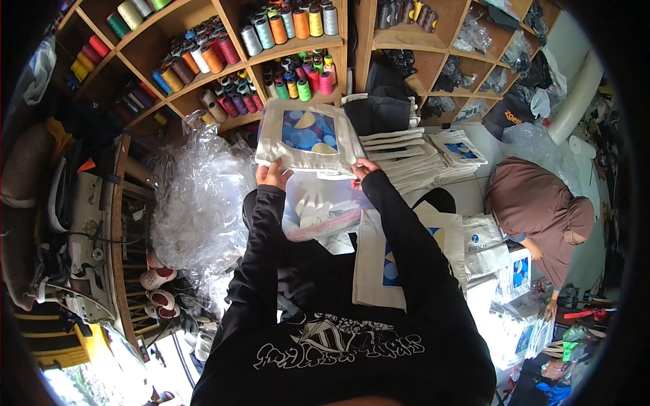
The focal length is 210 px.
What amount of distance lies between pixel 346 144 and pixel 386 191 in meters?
0.186

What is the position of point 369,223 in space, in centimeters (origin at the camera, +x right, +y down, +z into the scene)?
(13.9, 4.6, 50.2)

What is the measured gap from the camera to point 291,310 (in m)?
0.439

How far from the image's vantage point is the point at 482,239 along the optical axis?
0.638 m

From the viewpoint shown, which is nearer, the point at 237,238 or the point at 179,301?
the point at 237,238

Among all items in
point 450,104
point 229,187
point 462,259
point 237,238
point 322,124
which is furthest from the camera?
point 450,104

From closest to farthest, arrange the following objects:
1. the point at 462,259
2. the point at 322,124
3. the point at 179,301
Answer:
the point at 462,259 → the point at 322,124 → the point at 179,301

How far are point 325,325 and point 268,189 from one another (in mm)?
295

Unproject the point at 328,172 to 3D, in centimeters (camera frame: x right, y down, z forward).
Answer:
(3.7, -7.5, 48.9)

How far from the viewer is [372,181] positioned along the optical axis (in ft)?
1.461

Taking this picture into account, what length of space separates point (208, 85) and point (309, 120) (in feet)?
2.130

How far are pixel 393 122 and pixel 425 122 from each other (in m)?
0.554

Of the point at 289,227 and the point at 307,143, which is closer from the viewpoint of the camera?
the point at 307,143

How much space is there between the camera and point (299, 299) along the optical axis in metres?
0.446

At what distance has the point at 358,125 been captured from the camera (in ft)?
2.674

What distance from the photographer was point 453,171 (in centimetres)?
89.5

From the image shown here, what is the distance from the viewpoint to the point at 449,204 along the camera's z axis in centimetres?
51.3

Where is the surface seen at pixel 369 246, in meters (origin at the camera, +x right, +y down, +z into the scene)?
(0.135, 0.099, 0.477)

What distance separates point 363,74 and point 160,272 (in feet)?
4.269

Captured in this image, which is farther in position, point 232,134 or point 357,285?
point 232,134

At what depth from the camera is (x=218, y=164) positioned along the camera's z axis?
0.740 meters

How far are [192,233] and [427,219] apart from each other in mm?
828

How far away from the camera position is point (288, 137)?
51.0 cm
